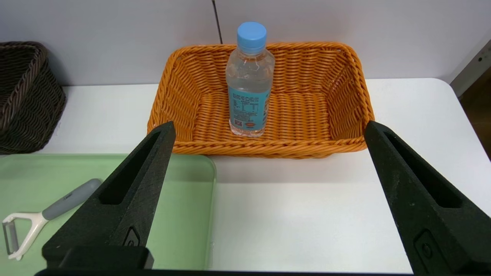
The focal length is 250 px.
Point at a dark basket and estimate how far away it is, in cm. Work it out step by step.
Position in the image: (33, 98)
Edges: (32, 41), (32, 151)
Span in pixels = 151 - 41 = 110 px
Actual span: about 18.6 cm
Depth = focal length * actual span / span in pixels = 250 * 18.6 / 110 = 42.3 cm
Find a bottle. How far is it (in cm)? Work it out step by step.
Position in the image: (249, 70)
Edges: (226, 76), (272, 81)
Span in pixels = sqrt((272 - 226)^2 + (81 - 76)^2) = 46 px
Actual span: about 5.6 cm
Depth = focal length * actual span / span in pixels = 250 * 5.6 / 46 = 30.4 cm
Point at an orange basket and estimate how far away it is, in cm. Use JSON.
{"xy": [321, 112], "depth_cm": 41.9}
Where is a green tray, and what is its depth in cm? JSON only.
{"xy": [40, 176], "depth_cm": 40.2}
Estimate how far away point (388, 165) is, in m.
0.096
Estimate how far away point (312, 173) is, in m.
0.375
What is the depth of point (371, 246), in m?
0.315
